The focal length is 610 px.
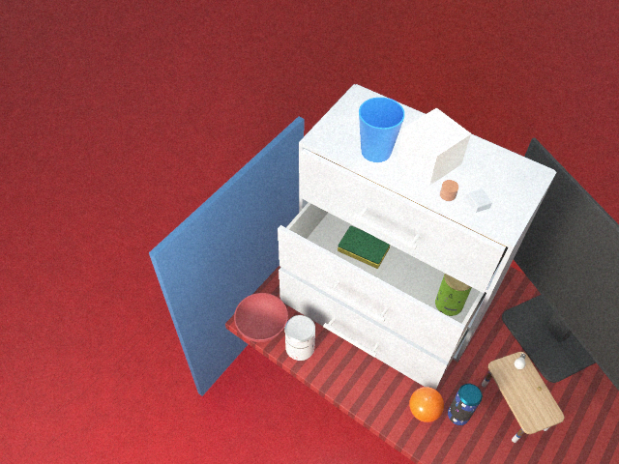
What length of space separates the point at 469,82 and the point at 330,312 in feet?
7.694

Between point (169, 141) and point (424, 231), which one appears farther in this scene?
point (169, 141)

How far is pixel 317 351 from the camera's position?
156.7cm

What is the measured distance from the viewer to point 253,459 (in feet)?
7.216

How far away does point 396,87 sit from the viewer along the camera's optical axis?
3.410 m

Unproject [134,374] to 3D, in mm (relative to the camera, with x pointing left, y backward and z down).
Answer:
(681, -2387, 557)

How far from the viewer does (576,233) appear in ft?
4.440

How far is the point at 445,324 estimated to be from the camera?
4.138 feet

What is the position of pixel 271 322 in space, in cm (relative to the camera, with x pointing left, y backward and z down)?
(10.1, -161.1, 23.8)

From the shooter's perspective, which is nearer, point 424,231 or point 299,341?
point 424,231

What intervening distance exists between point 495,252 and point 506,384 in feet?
1.354

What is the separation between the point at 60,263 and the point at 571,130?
261.9cm

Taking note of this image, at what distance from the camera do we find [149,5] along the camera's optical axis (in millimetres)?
3849

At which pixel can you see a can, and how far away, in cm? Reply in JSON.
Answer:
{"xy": [452, 296], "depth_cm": 135.9}

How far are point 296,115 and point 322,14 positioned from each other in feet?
3.053

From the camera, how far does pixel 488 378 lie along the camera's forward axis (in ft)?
4.830

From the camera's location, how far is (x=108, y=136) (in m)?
3.157

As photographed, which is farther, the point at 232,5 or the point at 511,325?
the point at 232,5
